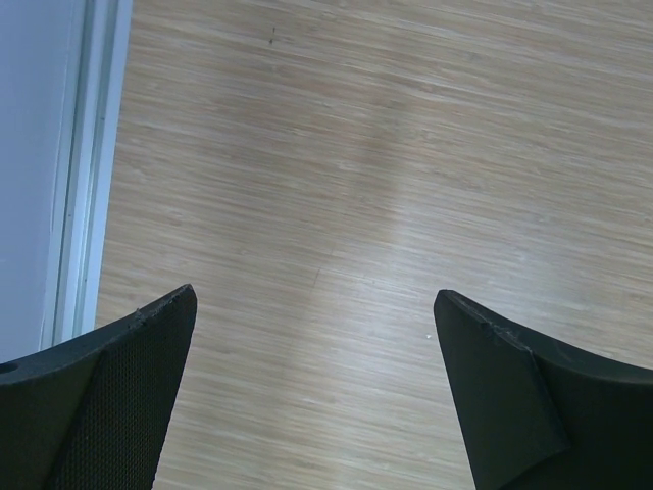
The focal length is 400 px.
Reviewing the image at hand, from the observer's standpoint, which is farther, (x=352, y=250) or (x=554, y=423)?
(x=352, y=250)

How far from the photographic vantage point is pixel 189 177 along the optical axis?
12.55 inches

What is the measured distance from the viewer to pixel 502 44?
28.8 cm

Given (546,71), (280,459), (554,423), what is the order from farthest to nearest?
(280,459), (546,71), (554,423)

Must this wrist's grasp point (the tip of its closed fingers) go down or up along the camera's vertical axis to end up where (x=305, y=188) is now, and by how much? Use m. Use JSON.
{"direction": "up", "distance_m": 0.064}

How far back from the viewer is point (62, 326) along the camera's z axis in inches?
14.70

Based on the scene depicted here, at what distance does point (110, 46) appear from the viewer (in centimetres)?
32.0

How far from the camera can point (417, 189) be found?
30.9 centimetres

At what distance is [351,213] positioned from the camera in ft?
1.04

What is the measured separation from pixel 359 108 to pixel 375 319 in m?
0.17

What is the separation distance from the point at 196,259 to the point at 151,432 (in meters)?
0.23

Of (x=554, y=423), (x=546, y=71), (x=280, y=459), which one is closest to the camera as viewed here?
(x=554, y=423)

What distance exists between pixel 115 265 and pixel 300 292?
0.16 m

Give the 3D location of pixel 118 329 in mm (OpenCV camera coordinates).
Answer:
(-54, 21, 102)

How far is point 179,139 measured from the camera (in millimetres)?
314

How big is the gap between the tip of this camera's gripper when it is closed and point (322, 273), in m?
0.18

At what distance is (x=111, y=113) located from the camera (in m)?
0.32

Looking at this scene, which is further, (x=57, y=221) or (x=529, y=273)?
(x=57, y=221)

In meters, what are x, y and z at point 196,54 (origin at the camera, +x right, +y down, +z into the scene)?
(-0.100, -0.146, 0.302)

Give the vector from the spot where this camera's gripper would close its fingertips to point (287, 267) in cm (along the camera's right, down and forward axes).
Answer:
(-2.9, -0.1, 17.7)

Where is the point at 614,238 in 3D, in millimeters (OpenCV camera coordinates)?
(222, -7, 307)

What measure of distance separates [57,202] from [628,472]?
424 mm

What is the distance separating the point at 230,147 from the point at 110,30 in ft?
0.45

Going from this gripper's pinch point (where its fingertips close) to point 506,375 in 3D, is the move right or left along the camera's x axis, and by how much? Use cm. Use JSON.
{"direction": "right", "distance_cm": 4.6}

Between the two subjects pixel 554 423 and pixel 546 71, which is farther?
pixel 546 71

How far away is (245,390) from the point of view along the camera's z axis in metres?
0.35

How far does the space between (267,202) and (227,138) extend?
59 mm
